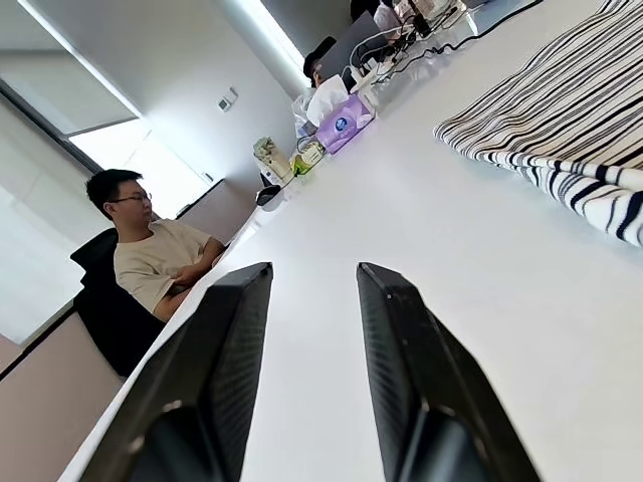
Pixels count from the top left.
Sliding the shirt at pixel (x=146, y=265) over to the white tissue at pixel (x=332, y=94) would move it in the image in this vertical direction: up.
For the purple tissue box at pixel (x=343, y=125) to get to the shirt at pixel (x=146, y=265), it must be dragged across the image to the left.
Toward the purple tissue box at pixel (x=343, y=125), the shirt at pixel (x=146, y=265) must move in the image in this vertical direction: up.
